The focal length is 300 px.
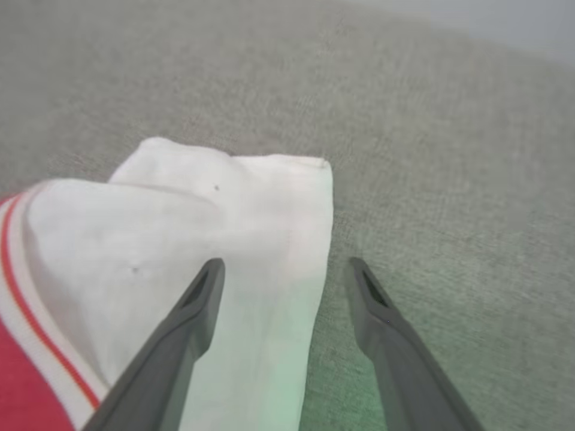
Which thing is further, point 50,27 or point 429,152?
point 50,27

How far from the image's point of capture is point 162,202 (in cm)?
12.6

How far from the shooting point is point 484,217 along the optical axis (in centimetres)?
13.9

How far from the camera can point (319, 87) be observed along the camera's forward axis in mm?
165

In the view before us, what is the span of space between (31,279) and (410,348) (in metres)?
0.14

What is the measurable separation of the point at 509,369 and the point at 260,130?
15.1 cm

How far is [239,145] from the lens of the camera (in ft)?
0.49

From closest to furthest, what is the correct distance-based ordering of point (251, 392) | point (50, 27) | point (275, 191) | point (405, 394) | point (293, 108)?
point (405, 394)
point (251, 392)
point (275, 191)
point (293, 108)
point (50, 27)

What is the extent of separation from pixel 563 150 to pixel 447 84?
0.07 meters

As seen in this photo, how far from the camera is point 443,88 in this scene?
168mm

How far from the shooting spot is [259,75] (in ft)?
0.55

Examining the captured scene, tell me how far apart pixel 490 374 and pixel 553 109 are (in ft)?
0.49

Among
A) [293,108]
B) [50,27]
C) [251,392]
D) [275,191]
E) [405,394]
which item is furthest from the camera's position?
[50,27]

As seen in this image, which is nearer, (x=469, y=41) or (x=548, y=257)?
(x=548, y=257)

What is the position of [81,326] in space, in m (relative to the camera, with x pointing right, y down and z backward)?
(-0.082, 0.044, -0.113)

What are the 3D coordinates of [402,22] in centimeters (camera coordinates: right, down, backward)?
(7.3, -12.4, -18.9)

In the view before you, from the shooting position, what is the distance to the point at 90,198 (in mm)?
125

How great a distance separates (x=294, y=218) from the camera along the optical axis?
128mm

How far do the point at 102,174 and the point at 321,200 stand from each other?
0.356ft

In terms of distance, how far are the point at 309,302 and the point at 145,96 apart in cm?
14.0

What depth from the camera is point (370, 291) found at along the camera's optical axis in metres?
0.09

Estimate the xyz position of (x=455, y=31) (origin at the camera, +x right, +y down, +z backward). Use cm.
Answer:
(10.7, -11.7, -18.8)
